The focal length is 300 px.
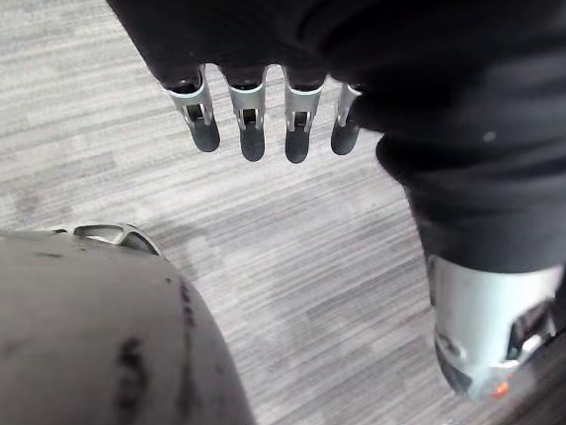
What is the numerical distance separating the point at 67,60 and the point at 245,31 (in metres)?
0.586

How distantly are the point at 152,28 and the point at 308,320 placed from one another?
569 mm

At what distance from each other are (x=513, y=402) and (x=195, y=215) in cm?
86.6

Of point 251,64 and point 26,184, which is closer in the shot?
point 251,64

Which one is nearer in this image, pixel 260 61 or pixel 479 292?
pixel 479 292

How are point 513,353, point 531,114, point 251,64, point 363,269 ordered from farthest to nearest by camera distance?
point 363,269 → point 251,64 → point 513,353 → point 531,114

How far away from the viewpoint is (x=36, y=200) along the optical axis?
1.574ft

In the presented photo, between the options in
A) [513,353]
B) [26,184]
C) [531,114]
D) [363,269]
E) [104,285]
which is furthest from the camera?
[363,269]

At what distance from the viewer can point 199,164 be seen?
0.547 metres

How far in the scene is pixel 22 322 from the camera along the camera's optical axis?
3.75 inches

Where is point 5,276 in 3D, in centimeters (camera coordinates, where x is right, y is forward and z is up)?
(-10.8, 11.5, -2.5)

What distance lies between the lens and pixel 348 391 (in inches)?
23.13

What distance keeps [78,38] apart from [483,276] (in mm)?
663

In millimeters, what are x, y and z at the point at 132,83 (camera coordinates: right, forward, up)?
(-259, 529, 222)

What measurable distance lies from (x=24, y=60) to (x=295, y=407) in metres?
0.762

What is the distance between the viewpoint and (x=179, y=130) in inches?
21.38

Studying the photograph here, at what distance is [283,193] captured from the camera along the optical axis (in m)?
0.586

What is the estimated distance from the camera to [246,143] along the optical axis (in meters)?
0.179

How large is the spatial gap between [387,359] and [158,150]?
0.614 m

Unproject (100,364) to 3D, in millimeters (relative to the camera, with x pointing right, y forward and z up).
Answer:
(-57, 91, -47)

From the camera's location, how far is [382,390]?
60.7cm

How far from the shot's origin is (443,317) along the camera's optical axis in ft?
0.263

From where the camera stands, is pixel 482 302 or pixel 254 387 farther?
pixel 254 387
